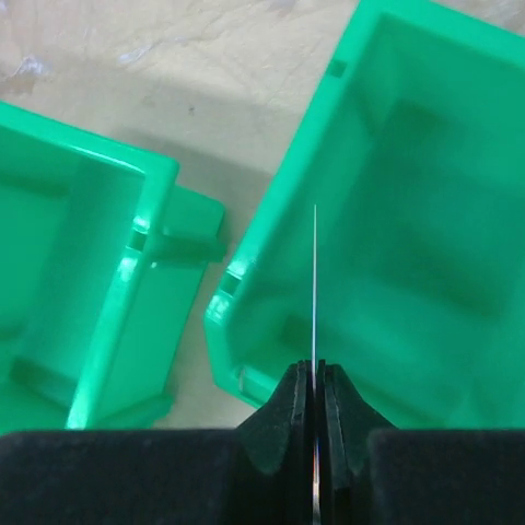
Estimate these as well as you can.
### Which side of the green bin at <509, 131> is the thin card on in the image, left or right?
left

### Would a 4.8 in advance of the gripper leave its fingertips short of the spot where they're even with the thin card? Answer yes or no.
No

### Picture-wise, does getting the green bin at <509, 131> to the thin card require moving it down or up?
down

